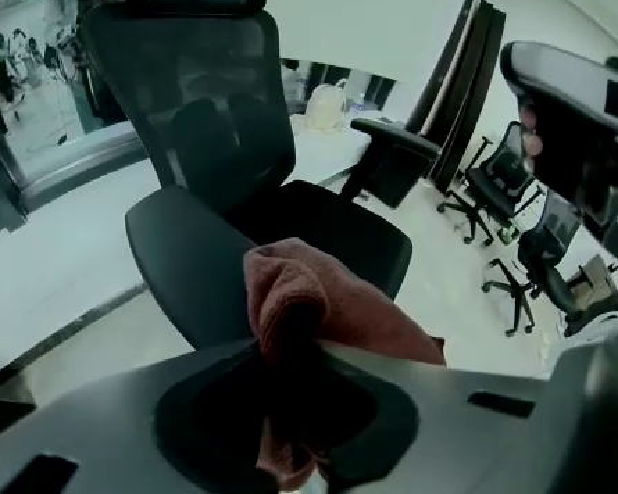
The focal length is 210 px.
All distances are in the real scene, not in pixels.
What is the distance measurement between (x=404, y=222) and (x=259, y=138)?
52.34 inches

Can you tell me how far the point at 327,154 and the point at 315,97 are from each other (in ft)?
1.079

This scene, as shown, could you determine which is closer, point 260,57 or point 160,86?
point 160,86

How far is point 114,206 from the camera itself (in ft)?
1.655

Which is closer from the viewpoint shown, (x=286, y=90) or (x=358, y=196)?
(x=286, y=90)

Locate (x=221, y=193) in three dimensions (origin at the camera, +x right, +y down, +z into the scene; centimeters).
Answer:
(-23.4, -14.5, 52.1)

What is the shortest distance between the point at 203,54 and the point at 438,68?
214.4cm

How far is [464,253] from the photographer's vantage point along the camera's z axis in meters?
1.597

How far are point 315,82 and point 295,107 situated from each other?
0.272 m

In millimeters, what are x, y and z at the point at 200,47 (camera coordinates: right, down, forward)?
(-237, -470, 329)

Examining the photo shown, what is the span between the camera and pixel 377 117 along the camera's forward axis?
169.9 cm

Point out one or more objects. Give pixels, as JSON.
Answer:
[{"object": "bunched pink cloth", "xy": [318, 299]}]

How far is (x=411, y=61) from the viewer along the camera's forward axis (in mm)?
1374

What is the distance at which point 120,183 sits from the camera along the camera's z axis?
0.523 m

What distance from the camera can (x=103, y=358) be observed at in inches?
23.01

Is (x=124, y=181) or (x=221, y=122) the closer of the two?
(x=221, y=122)

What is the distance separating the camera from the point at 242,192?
58.4cm

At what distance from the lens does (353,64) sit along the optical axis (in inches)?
37.91
